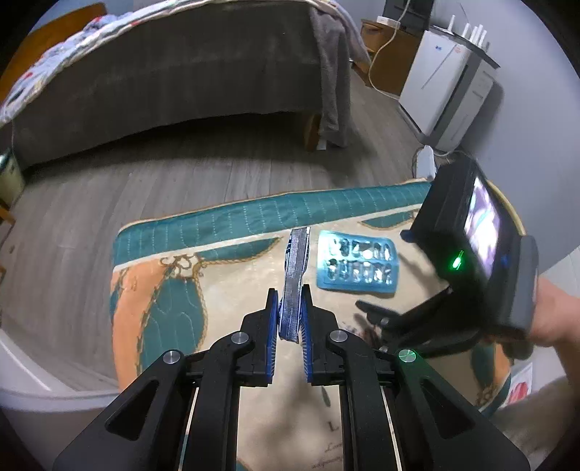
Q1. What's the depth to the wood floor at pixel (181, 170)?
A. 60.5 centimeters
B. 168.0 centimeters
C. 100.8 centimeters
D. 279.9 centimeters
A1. A.

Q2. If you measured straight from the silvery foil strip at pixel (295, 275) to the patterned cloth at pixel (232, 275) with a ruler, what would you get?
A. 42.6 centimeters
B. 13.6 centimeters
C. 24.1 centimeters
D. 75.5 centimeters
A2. B.

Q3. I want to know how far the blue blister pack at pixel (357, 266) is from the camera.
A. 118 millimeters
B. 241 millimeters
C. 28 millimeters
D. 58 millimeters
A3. B.

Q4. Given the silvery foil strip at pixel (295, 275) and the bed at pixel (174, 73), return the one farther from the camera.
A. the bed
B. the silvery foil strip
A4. A.

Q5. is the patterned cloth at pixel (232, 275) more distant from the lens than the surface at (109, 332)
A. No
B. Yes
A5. A.

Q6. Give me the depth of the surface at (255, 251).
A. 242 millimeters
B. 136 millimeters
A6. A.

